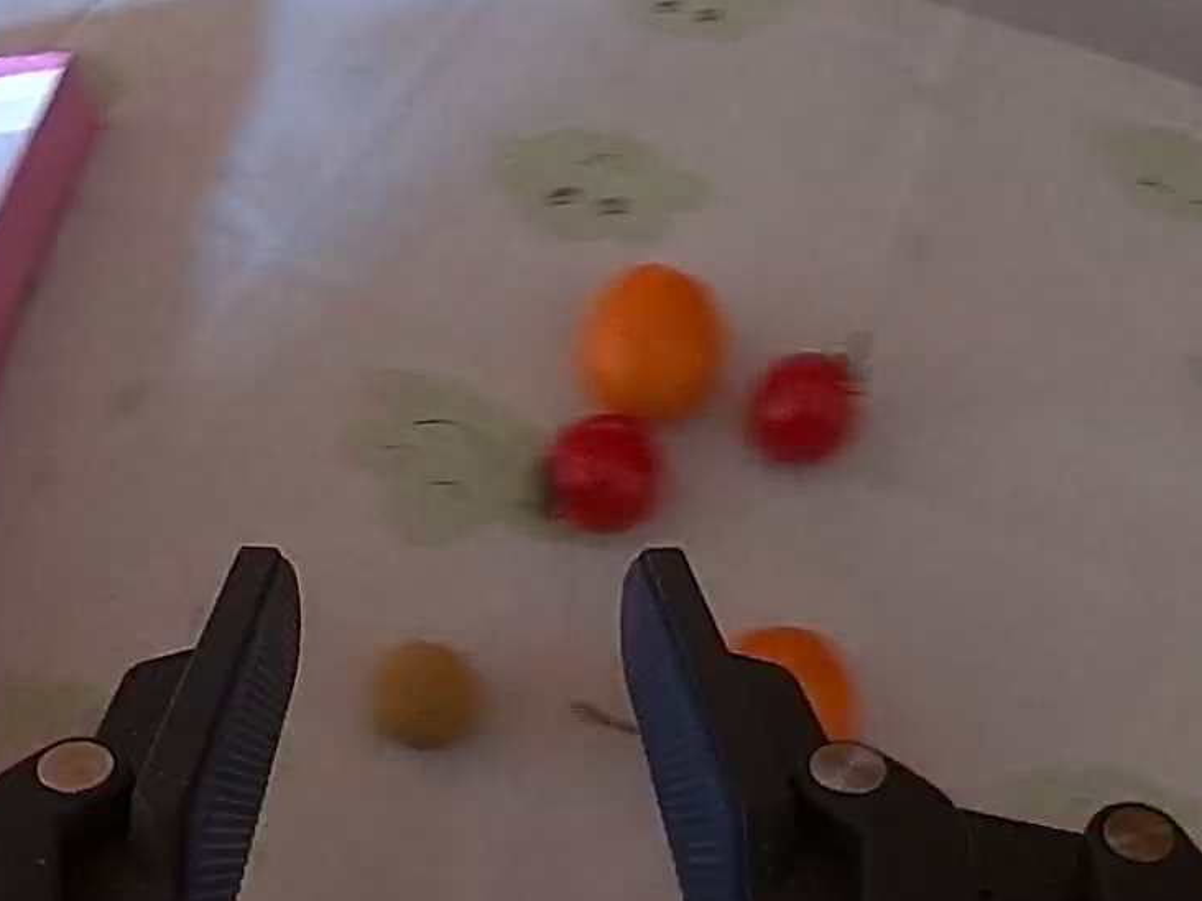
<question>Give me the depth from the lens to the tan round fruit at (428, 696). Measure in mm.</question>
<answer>about 198 mm</answer>
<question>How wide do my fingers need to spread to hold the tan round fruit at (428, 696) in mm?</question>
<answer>about 23 mm</answer>
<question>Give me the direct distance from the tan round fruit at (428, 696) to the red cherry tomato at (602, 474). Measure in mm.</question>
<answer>about 63 mm</answer>
